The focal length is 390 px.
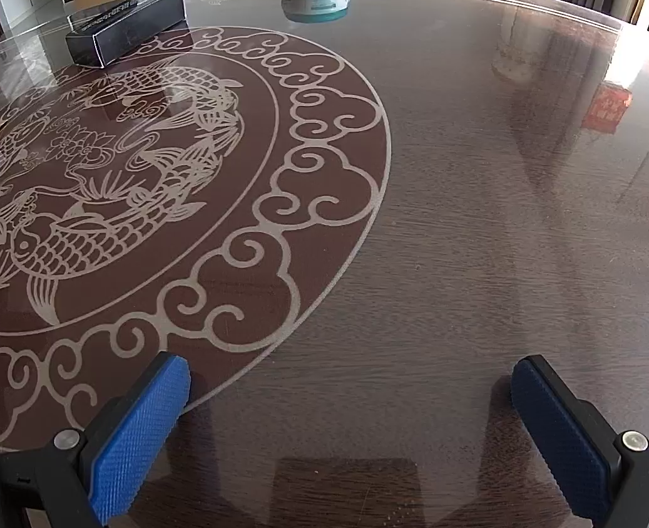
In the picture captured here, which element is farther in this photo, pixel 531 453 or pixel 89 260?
pixel 89 260

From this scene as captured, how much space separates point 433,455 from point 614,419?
7.1cm

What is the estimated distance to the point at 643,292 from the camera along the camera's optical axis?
129mm

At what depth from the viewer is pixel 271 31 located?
0.279m

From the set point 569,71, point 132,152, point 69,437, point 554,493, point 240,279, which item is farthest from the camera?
point 569,71

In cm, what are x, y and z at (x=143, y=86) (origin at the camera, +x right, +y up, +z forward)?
(-13.7, 12.8, 24.0)

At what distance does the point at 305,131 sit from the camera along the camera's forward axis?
0.635 feet

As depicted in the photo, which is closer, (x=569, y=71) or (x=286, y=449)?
(x=286, y=449)

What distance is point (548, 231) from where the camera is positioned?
150 mm

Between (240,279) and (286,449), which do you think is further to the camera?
(240,279)

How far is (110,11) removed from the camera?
0.907 ft

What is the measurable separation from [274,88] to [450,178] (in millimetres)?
126

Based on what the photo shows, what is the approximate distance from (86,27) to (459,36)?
34.5cm

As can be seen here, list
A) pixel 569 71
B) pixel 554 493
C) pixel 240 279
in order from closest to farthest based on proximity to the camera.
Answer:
1. pixel 554 493
2. pixel 240 279
3. pixel 569 71

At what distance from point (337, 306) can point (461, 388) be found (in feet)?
0.171

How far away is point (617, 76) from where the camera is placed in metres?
0.243

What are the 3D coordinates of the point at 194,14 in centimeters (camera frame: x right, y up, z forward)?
(-14.5, 26.0, 32.9)

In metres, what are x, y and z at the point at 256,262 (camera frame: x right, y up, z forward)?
(-0.026, 0.001, 0.148)

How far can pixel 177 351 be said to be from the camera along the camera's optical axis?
12.8cm

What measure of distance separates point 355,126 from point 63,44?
43.3 centimetres

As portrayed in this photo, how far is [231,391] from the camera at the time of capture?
0.121 meters

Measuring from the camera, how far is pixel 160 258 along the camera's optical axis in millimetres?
151

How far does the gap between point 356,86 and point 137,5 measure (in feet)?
0.810
